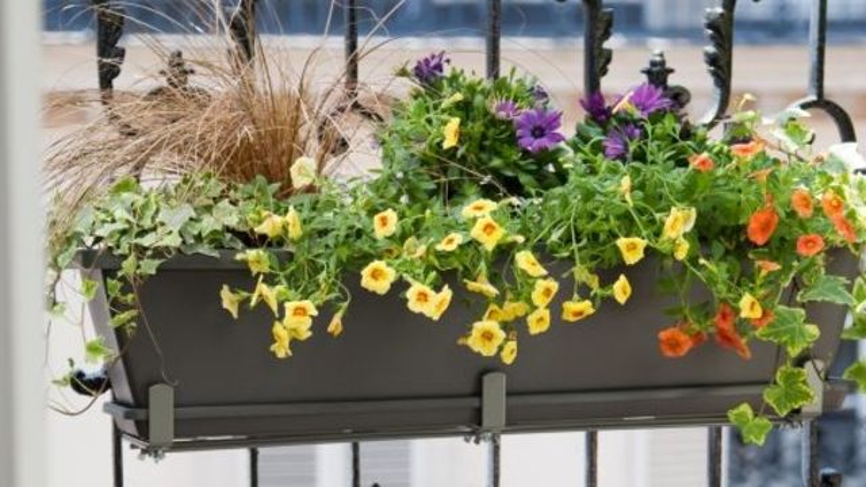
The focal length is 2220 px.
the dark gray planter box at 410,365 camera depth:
2.30m
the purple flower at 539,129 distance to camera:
2.31m
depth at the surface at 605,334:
2.34m
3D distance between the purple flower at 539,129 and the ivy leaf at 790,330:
0.33m
